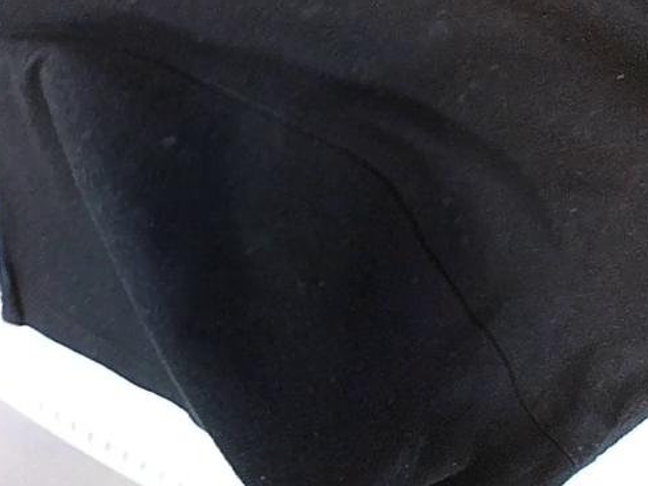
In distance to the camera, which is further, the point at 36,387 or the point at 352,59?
the point at 36,387

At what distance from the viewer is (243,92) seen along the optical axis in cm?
12.1

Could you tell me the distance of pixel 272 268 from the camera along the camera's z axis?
131 mm

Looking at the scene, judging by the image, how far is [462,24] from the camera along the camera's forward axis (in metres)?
0.106

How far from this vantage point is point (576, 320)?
133mm

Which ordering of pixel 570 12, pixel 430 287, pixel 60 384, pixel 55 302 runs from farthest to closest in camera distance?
pixel 60 384
pixel 55 302
pixel 430 287
pixel 570 12

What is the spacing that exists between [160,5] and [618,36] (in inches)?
5.04

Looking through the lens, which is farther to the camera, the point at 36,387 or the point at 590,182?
the point at 36,387

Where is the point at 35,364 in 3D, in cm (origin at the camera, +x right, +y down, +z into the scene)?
(-13.9, 5.8, 18.3)

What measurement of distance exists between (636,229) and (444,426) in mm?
93

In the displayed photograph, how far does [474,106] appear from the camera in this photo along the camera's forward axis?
0.380 ft

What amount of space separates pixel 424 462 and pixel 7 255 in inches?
7.15

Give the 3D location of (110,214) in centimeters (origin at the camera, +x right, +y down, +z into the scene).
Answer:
(-6.3, -0.9, 12.5)

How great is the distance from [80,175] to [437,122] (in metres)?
0.105

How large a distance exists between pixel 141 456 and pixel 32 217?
0.132 m

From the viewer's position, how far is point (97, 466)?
0.701ft

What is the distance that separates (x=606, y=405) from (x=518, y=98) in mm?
116

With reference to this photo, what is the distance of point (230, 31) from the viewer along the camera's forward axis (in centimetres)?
11.4

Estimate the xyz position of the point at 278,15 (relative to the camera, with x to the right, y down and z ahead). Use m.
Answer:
(-0.011, -0.061, 0.111)

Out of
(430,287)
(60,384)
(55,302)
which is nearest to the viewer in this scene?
(430,287)

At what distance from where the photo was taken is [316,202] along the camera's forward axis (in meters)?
0.126

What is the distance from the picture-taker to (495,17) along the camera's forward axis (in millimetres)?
103
